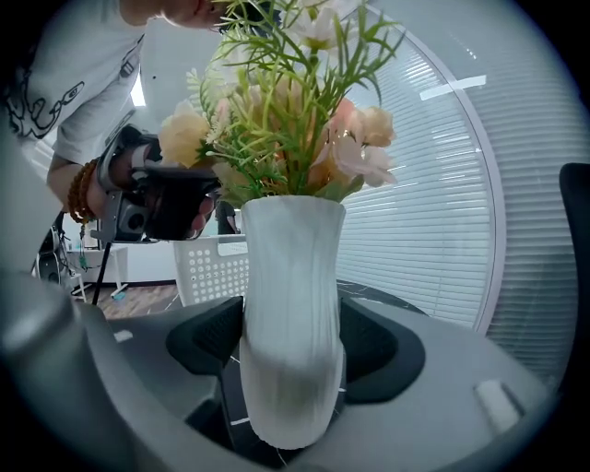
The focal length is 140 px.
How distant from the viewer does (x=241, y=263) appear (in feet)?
1.03

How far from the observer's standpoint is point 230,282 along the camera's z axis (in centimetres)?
29.8

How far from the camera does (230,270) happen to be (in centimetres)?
29.5

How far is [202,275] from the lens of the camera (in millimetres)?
256

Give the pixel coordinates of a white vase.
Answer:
(290, 268)

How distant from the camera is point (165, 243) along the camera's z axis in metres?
2.04

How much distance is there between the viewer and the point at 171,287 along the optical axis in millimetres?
2124
